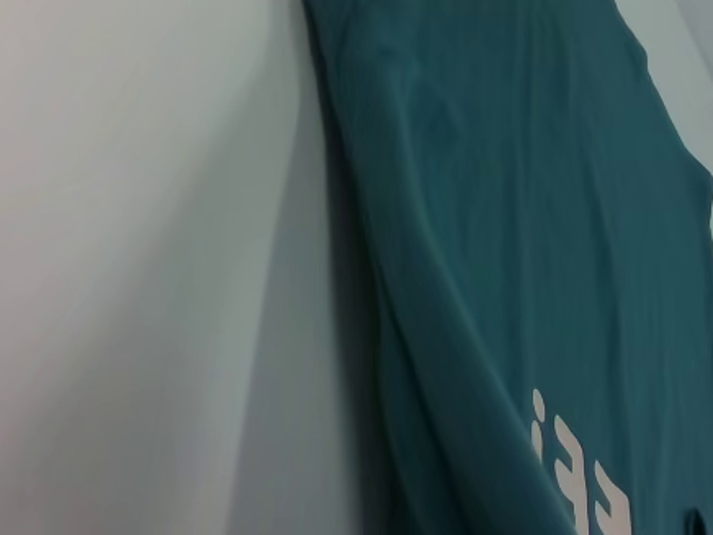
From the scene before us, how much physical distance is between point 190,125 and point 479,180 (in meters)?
0.185

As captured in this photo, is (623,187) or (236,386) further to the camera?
(623,187)

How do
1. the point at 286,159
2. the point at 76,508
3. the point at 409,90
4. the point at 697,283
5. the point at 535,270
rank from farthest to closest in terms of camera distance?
the point at 697,283 > the point at 535,270 > the point at 409,90 > the point at 286,159 > the point at 76,508

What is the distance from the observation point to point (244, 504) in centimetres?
22.6

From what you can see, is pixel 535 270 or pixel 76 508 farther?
pixel 535 270

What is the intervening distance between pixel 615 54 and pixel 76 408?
610mm

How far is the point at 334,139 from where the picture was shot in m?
0.314

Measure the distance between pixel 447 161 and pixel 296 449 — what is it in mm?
165

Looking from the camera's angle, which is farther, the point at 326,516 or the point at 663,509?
the point at 663,509

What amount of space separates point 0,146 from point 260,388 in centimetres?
8.4

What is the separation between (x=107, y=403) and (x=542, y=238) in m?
0.295

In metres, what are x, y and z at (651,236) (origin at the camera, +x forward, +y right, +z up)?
(0.655, 0.196, 0.021)

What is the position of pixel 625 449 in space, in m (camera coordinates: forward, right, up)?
(0.473, 0.128, -0.087)

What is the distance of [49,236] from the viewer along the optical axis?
19.9 cm

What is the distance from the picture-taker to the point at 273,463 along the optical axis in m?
0.239

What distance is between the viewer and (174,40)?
255mm

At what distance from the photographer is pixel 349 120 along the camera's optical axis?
30.4cm

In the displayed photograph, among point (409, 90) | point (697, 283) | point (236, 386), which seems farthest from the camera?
point (697, 283)

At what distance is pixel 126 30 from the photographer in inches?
9.42

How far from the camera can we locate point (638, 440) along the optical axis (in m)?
0.495

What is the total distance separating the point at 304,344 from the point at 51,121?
0.297 feet

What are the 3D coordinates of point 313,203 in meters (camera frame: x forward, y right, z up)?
(0.291, -0.013, 0.019)

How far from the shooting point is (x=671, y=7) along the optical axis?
1.076 meters
